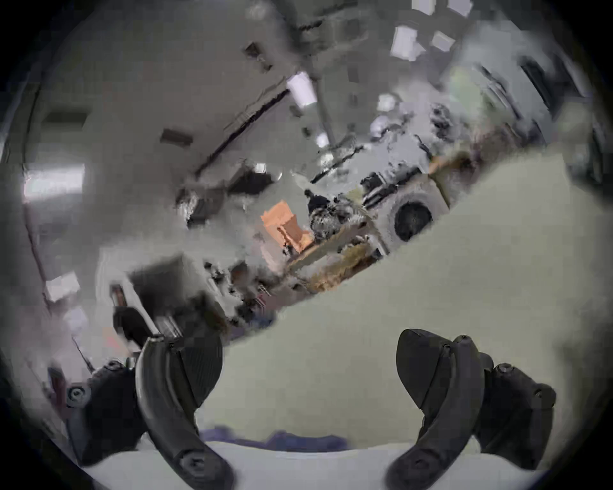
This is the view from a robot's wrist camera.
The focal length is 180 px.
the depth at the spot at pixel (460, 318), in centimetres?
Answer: About 31.4 centimetres
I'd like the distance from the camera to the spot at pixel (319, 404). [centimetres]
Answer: About 31.5 centimetres
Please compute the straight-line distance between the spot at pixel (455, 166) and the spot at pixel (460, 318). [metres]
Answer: About 1.481 metres
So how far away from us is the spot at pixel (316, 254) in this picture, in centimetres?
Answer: About 159.9 centimetres
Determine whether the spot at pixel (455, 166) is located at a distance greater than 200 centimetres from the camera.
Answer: No
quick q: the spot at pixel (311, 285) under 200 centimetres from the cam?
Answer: Yes
